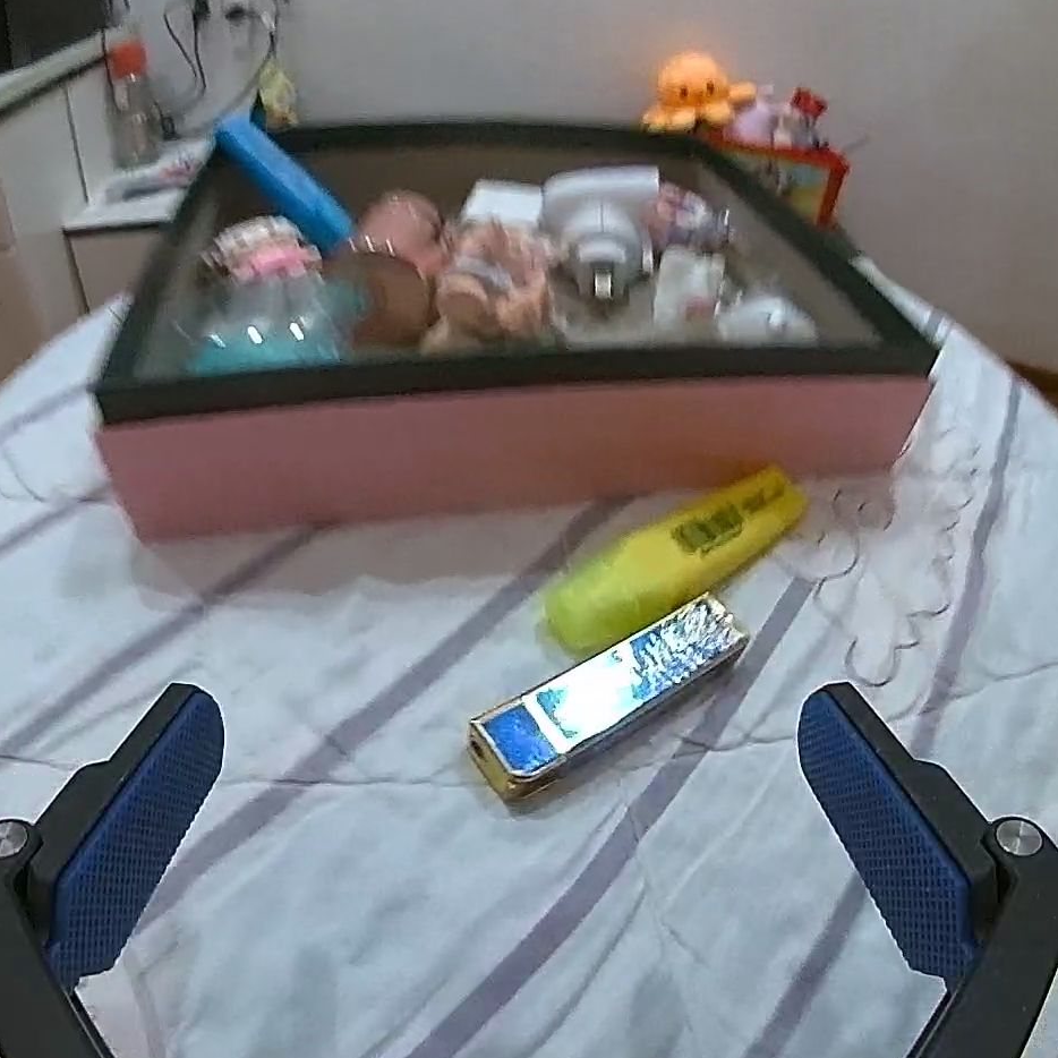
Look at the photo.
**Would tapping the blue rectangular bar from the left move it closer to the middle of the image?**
yes

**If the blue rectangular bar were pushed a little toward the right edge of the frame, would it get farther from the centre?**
no

